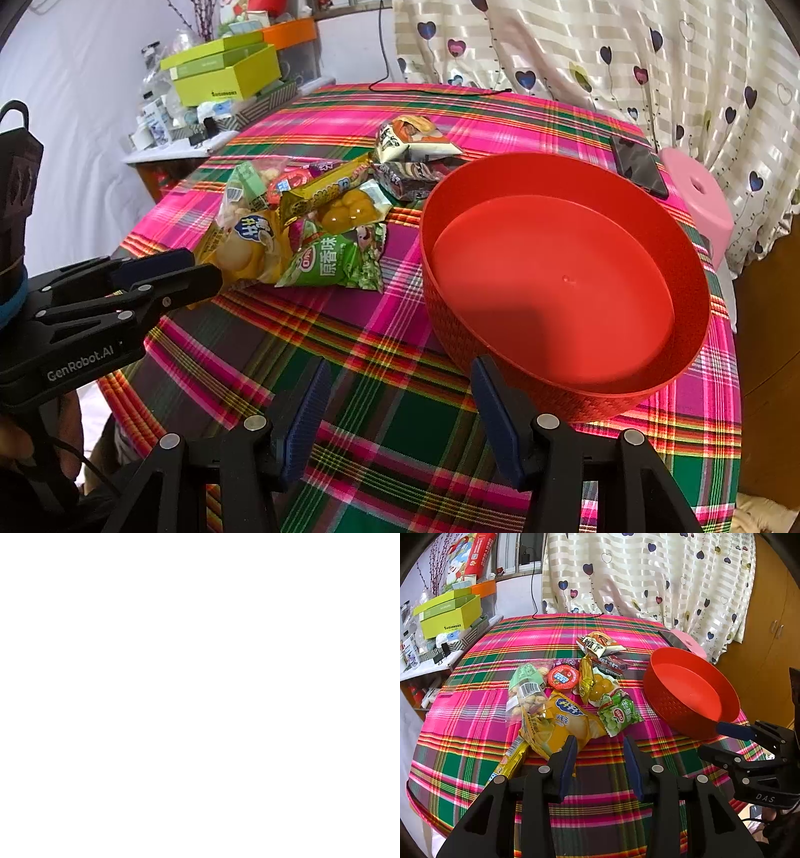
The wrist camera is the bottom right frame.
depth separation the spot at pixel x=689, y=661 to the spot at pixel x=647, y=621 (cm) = 31.5
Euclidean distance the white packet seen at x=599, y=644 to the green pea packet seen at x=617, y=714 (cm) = 16.8
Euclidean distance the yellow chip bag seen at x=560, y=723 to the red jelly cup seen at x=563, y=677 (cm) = 8.4
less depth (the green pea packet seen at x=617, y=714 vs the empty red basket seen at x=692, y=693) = green pea packet
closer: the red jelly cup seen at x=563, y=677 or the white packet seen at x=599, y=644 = red jelly cup
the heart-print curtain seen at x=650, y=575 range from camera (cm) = 53.6
